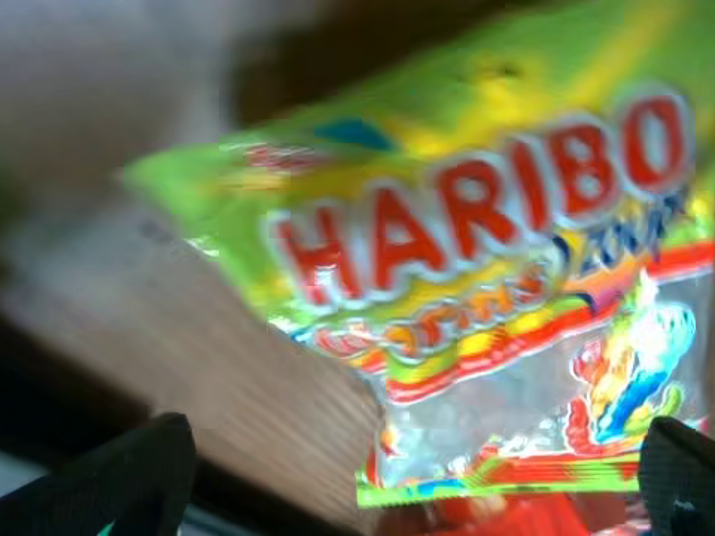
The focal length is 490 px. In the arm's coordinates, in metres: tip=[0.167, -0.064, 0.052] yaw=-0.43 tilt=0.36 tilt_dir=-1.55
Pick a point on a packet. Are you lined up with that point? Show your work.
Packet: pixel (458, 224)
Spot straight below the gripper: (391, 324)
Error right in the image ≈ 0.017 m
Error up in the image ≈ 0.021 m
Image right, in the arm's axes = (cos(yaw), sin(yaw)) = (cos(-0.43), sin(-0.43)) = (0.909, -0.417)
Image up, in the arm's axes = (-sin(yaw), cos(yaw)) = (0.417, 0.909)
Move = error right × image right + error up × image up = 0.017 × (0.909, -0.417) + 0.021 × (0.417, 0.909) = (0.024, 0.012) m
Target = tip + move = (0.167, -0.064) + (0.024, 0.012) = (0.191, -0.052) m
Length of the move = √(0.024² + 0.012²) = 0.027 m
Lined up (within 0.02 m)? 0.027 ≥ 0.02, so no
